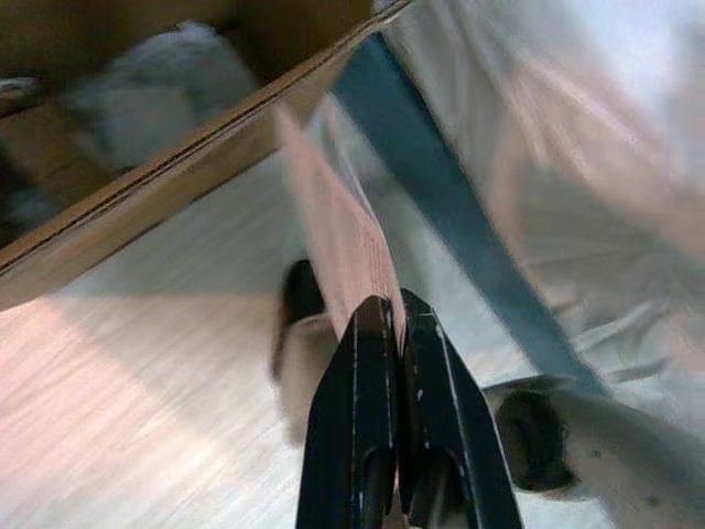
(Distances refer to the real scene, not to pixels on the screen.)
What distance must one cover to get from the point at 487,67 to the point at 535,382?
260 millimetres

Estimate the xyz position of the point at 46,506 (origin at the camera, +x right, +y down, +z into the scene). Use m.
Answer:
(-0.377, 0.296, 0.545)

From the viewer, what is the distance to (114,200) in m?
0.20

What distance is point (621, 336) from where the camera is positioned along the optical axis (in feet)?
1.46

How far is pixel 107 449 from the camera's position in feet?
1.82

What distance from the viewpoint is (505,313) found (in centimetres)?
68.4

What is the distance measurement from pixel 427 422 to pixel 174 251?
544mm

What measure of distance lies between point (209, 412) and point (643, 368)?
50.2 cm

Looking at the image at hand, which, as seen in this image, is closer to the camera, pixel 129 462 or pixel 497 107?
pixel 497 107

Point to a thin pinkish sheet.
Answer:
(336, 230)

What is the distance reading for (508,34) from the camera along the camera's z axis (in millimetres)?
328

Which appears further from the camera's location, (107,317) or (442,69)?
(107,317)

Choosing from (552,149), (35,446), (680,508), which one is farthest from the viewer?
(35,446)

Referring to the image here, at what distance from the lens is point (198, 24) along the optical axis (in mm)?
484

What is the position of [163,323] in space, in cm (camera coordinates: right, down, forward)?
(-23.8, 7.4, 55.4)

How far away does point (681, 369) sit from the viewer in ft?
1.36

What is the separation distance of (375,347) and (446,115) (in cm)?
42.0

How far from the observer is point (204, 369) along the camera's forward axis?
0.57 m
